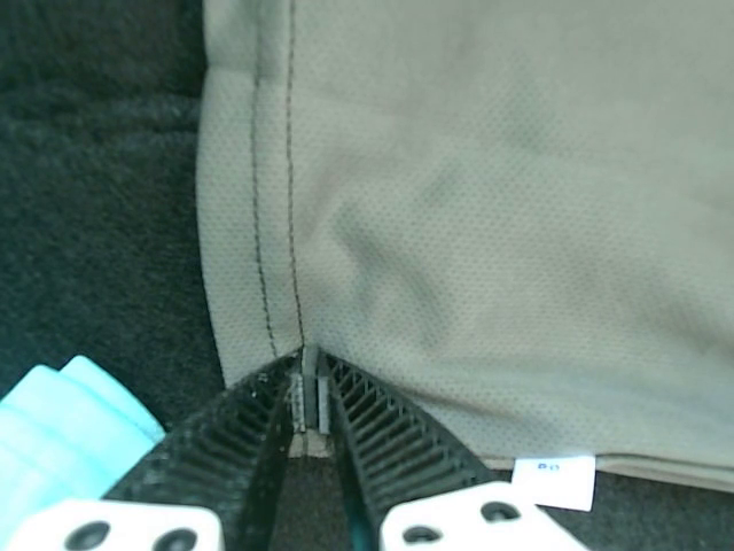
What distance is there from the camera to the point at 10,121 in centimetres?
13.6

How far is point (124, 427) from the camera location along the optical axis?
0.423 ft

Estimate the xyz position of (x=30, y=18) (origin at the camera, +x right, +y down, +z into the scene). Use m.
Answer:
(-0.085, -0.064, 0.130)

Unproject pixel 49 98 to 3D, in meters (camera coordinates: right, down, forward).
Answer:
(-0.082, -0.045, 0.134)

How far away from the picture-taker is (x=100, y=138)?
0.437 feet

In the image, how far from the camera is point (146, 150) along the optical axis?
131 millimetres

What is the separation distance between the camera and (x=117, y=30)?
12.8 centimetres

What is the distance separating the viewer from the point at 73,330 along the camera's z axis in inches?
5.43

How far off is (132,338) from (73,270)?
23 mm

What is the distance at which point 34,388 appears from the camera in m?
0.13

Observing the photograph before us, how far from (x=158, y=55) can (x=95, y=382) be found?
0.08 meters

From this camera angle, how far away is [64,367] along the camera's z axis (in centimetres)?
13.4

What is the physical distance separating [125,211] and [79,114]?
28mm

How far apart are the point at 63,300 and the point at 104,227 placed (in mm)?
23
